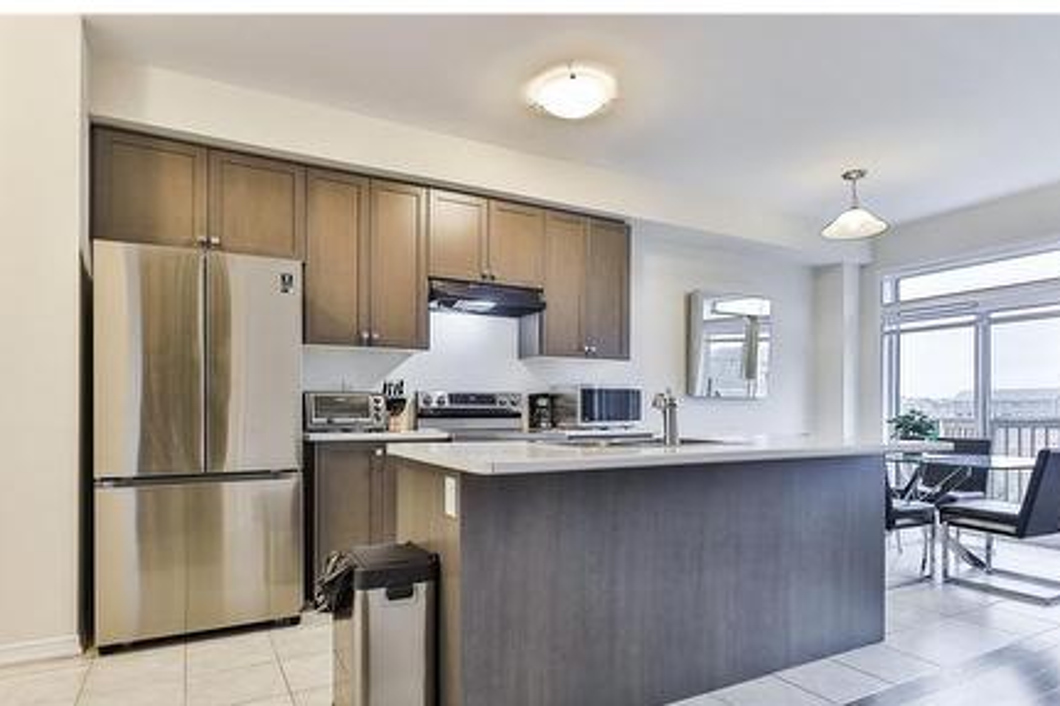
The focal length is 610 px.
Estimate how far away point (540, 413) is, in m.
4.652
